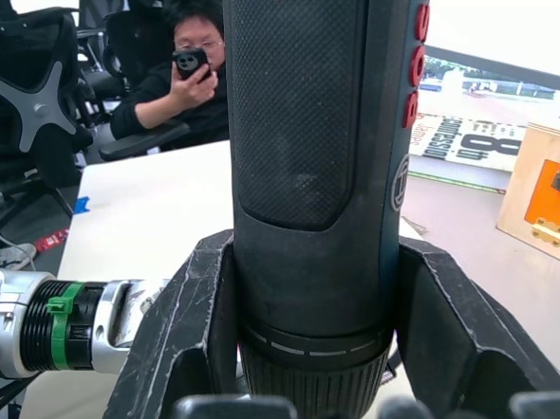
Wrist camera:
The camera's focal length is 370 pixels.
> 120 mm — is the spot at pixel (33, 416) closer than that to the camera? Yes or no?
no
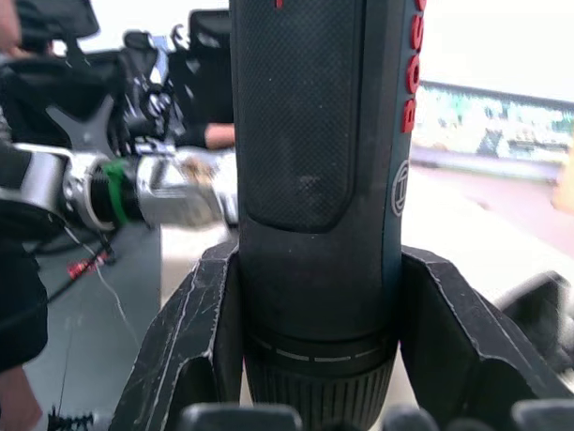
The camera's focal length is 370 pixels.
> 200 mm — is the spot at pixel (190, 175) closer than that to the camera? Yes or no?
no
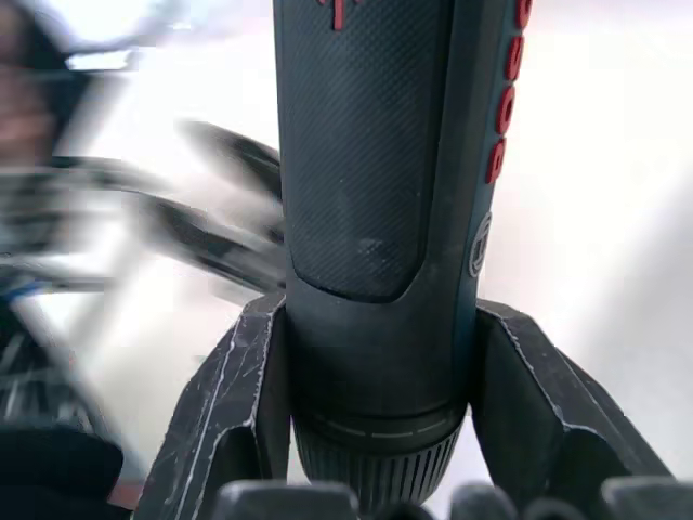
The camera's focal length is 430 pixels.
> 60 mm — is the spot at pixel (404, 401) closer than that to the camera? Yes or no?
no
